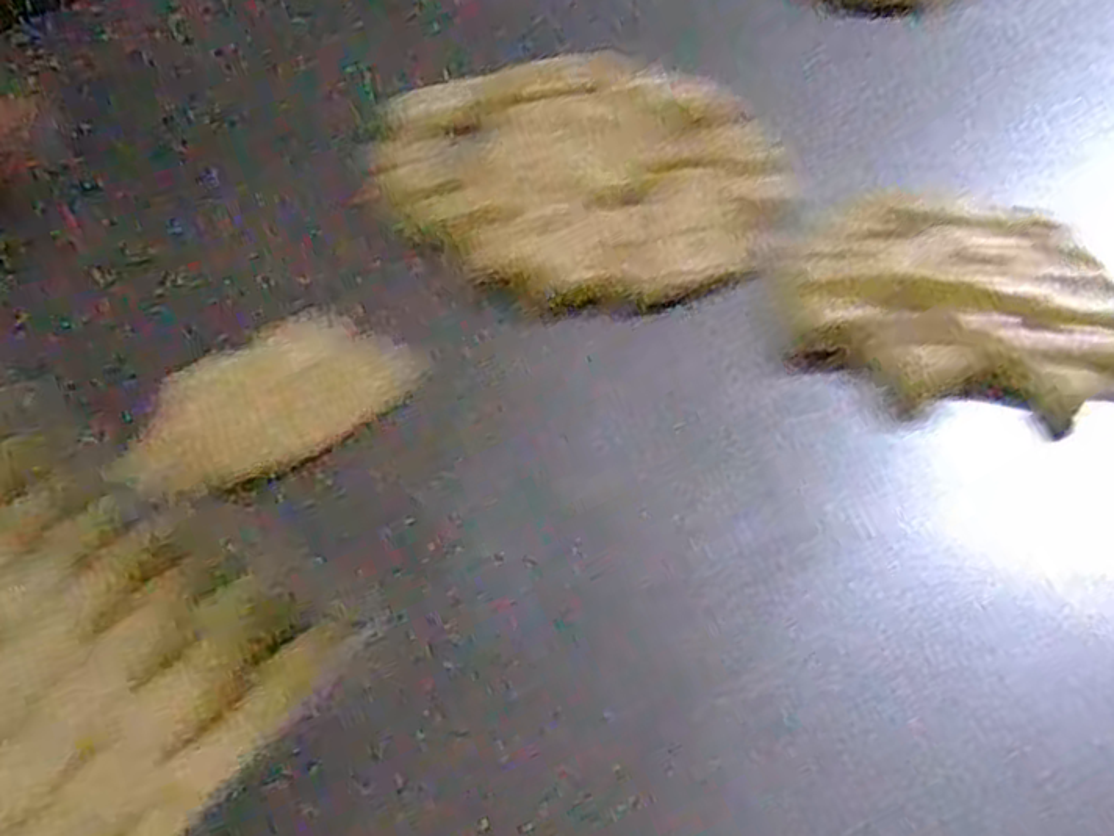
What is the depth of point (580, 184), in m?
0.85
